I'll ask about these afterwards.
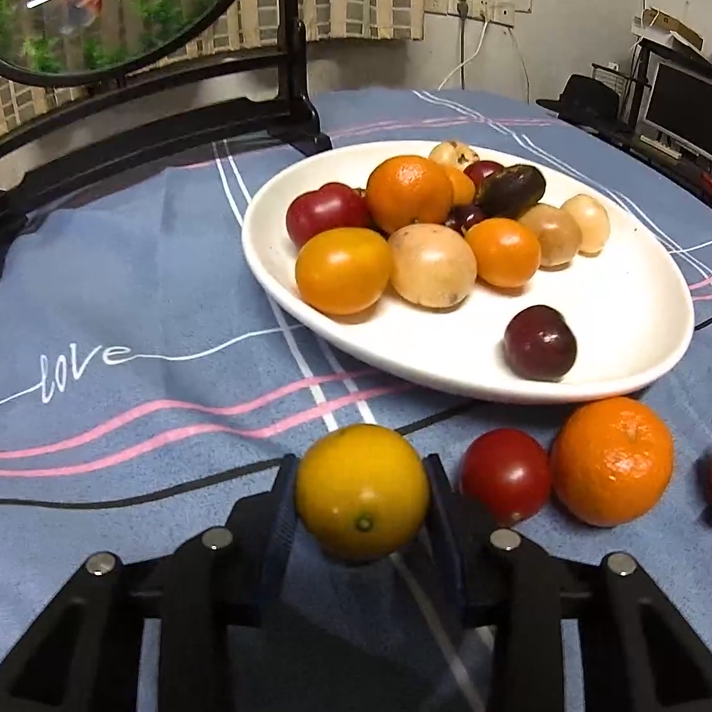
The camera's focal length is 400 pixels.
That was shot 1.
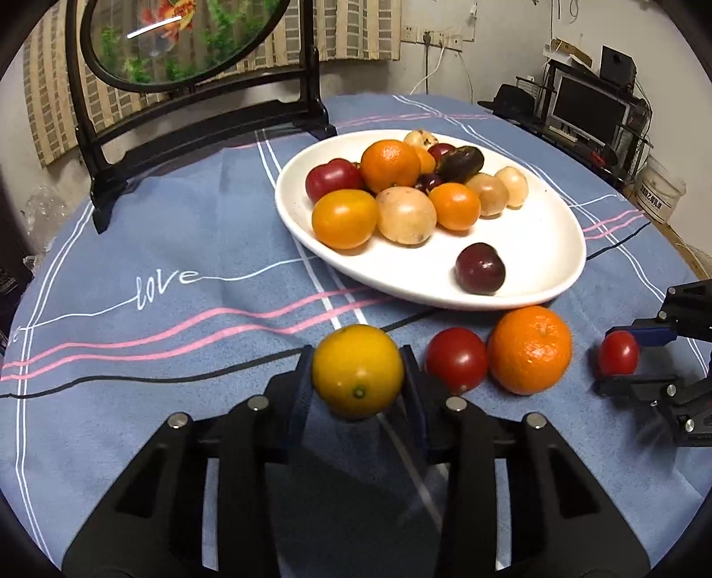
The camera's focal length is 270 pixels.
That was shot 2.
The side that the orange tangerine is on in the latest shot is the right.
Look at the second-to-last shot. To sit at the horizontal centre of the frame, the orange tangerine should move left.
